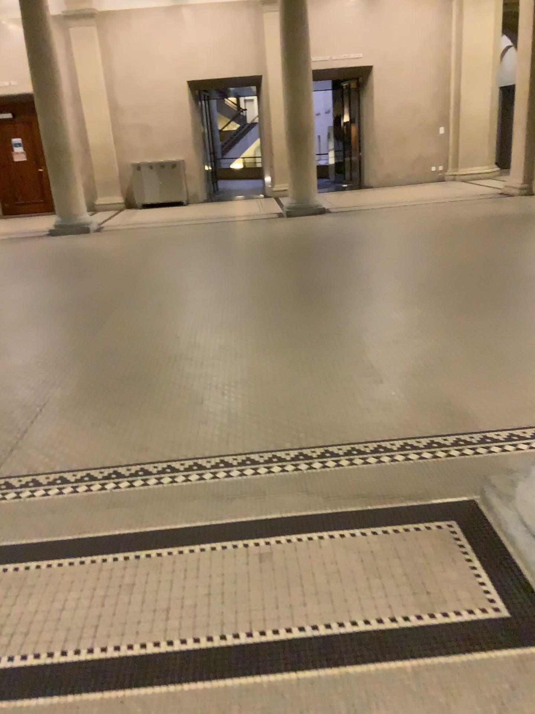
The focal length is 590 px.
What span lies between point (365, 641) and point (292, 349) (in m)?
2.52

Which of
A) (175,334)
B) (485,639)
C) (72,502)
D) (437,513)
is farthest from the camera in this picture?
(175,334)

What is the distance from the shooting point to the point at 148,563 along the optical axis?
2.11 metres

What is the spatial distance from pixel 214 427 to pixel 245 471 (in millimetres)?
482

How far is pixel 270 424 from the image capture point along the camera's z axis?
10.0 ft

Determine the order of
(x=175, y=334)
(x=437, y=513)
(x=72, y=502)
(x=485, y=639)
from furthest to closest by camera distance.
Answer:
(x=175, y=334), (x=72, y=502), (x=437, y=513), (x=485, y=639)

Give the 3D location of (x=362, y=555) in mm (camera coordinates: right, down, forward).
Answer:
(334, 716, 2068)

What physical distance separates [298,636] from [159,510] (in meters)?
0.87

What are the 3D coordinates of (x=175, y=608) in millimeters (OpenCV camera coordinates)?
(-290, 826, 1896)

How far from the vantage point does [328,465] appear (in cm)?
264

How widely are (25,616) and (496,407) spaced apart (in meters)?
2.30

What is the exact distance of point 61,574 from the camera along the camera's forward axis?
6.83ft

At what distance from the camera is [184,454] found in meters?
2.84

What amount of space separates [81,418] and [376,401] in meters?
1.63

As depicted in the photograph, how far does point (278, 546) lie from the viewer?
2.14 metres

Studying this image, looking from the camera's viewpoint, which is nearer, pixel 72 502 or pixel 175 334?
pixel 72 502

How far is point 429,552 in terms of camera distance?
6.73ft

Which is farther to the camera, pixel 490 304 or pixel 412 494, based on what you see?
pixel 490 304

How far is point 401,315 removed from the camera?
459 cm

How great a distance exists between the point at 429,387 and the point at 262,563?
1.65 meters

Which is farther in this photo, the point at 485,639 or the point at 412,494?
the point at 412,494

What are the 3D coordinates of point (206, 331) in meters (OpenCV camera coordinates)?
(-0.46, -0.13, 4.57)

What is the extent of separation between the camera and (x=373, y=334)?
13.9 ft
